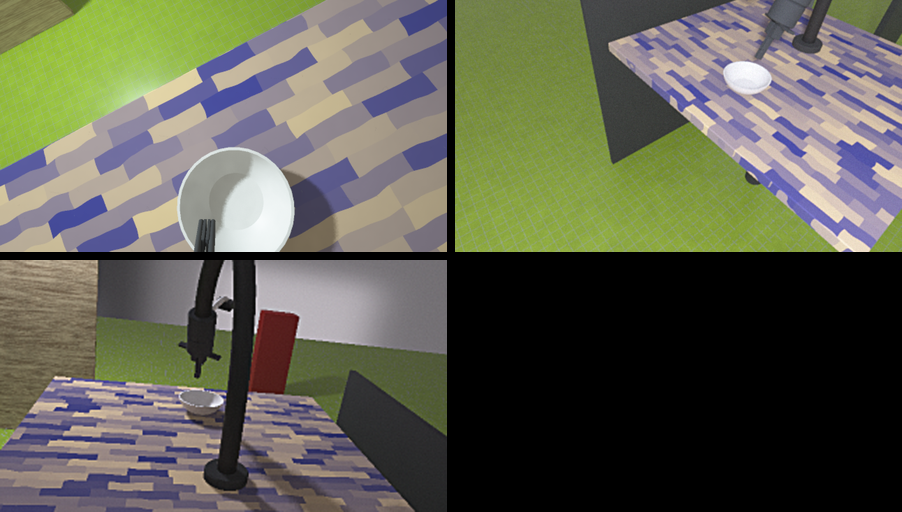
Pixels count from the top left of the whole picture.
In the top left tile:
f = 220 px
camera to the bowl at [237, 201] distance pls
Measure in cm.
26.3 cm
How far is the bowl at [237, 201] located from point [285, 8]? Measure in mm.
1113 mm
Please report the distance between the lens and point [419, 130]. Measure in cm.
25.8 cm
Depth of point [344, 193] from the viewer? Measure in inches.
10.1 in
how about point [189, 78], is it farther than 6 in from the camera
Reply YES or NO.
YES
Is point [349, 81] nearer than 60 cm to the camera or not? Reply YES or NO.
YES
